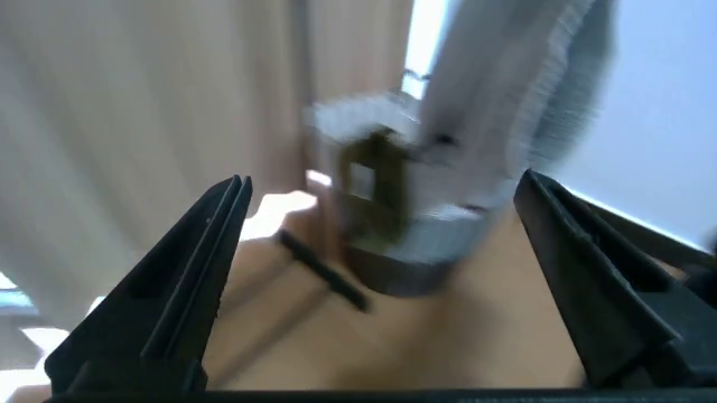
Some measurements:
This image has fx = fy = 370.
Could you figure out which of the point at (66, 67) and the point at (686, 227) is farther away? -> the point at (686, 227)
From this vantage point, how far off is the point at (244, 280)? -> 1.050 m
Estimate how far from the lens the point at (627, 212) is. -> 1.207 m
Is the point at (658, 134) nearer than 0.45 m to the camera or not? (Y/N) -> N
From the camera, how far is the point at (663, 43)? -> 0.943 m
